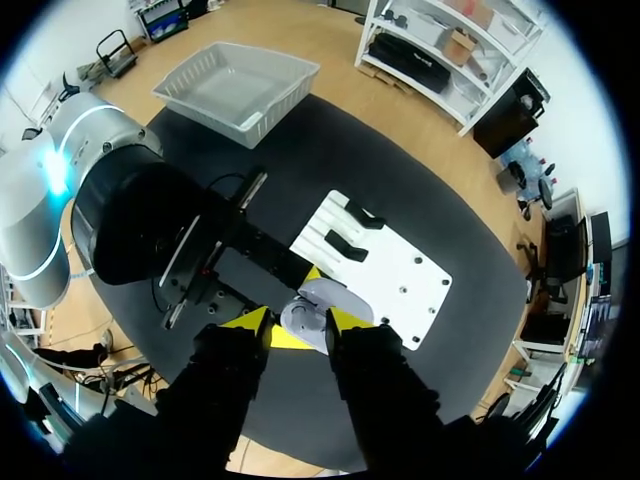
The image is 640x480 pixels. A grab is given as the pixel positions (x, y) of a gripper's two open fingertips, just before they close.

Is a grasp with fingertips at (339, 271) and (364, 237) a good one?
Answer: Yes

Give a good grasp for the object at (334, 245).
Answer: [[335, 259], [349, 237]]

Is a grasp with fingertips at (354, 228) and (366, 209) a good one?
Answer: Yes

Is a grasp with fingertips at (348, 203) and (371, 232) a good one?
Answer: No

